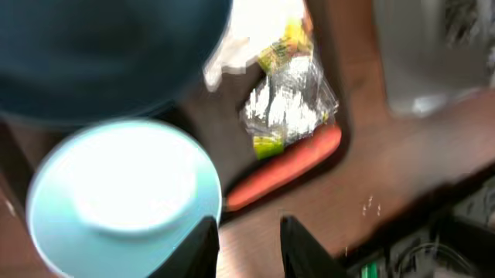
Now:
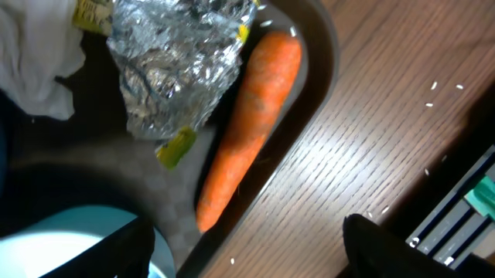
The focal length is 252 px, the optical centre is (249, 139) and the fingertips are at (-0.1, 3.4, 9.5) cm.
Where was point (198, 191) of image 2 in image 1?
[243, 176]
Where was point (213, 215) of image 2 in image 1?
[246, 196]
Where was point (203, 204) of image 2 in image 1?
[243, 186]
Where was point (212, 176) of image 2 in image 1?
[261, 173]
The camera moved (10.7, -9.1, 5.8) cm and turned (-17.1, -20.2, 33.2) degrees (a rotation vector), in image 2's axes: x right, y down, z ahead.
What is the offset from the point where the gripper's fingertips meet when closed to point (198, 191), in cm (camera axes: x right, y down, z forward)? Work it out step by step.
In image 1: (243, 176)
Lens distortion: small
With the camera's turn undone = (243, 176) rotated by (17.1, 20.2, -33.2) degrees = (331, 74)
Disparity in x = 331 - 198 = 133 px
Pixels from centre = 331 - 249 = 82 px
Depth = (focal length · move right - pixels from centre · move ahead) / disparity = (252 · 10.7 - 82 · 5.8) / 133 = (2696.4 - 475.6) / 133 = 2220.8 / 133 = 16.7 cm
Right of the camera = (x - centre x) · depth / focal length = (198 - 249) · 16.7 / 252 = -3.4 cm
Down from the camera = (y - centre y) · depth / focal length = (191 - 139) · 16.7 / 252 = 3.4 cm
Offset = (right, down, depth) - fingertips = (-3.4, 3.4, 16.7) - (-0.1, 3.4, 9.5) = (-3.3, 0.0, 7.2) cm
Between the fingers? no
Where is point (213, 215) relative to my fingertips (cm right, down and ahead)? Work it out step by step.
In image 1: (246, 196)
Lens distortion: small
With the camera's turn undone = (246, 196) rotated by (17.1, 20.2, -33.2) degrees = (345, 90)
Disparity in x = 345 - 213 = 132 px
Pixels from centre = 345 - 249 = 96 px
Depth = (focal length · move right - pixels from centre · move ahead) / disparity = (252 · 10.7 - 96 · 5.8) / 132 = (2696.4 - 556.8) / 132 = 2139.6 / 132 = 16.2 cm
Right of the camera = (x - centre x) · depth / focal length = (213 - 249) · 16.2 / 252 = -2.3 cm
Down from the camera = (y - centre y) · depth / focal length = (215 - 139) · 16.2 / 252 = 4.9 cm
Offset = (right, down, depth) - fingertips = (-2.3, 4.9, 16.2) - (-0.1, 3.4, 9.5) = (-2.2, 1.5, 6.7) cm
Between the fingers? no
